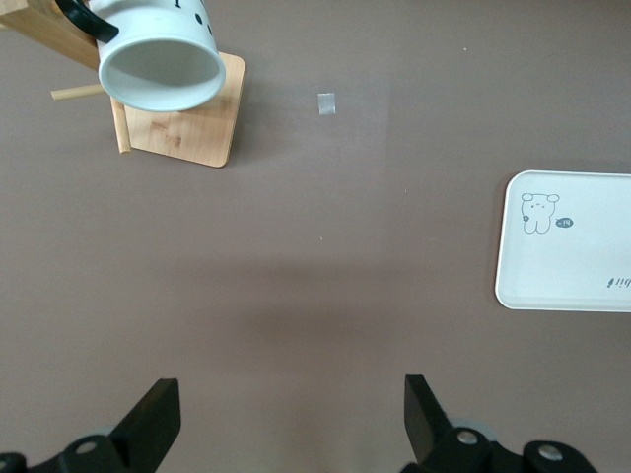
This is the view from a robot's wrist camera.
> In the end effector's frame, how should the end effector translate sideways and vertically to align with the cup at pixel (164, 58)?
left: 4.8 inches, up: 8.0 inches
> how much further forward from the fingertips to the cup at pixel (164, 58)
approximately 6.9 inches
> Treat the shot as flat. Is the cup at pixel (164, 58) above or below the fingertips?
above
